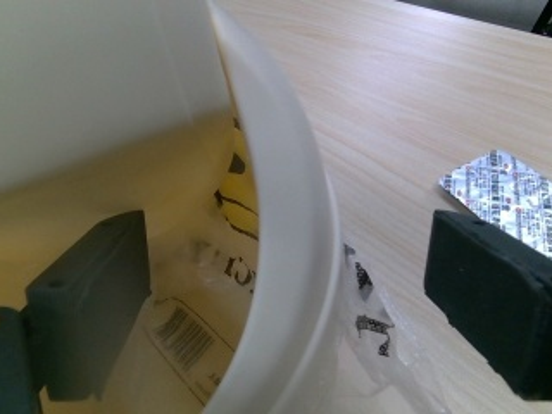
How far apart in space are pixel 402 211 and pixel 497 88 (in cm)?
16.2

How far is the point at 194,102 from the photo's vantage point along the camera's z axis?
60mm

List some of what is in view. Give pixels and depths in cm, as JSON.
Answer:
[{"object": "barcode", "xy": [187, 332], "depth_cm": 21.3}, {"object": "silver foil packet", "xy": [528, 207], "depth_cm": 24.4}]

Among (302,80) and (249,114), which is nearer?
(249,114)

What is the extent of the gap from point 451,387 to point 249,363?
16.5 cm

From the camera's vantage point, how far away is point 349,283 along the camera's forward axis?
105 millimetres

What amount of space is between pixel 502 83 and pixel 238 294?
28.8cm

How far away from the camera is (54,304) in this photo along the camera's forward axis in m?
0.06

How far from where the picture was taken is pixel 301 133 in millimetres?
73

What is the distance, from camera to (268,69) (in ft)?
0.23

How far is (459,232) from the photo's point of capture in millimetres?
88

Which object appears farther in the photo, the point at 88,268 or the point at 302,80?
the point at 302,80

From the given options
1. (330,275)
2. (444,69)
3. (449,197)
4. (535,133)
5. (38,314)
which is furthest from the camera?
(444,69)

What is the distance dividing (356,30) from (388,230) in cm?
26.2

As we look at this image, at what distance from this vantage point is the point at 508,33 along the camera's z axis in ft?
1.24

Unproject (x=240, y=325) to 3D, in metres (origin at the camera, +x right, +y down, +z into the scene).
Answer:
(-0.020, 0.067, 0.213)

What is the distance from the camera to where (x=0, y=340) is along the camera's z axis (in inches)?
2.15

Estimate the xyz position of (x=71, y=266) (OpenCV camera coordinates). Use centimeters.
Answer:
(-3.8, 1.1, 6.8)
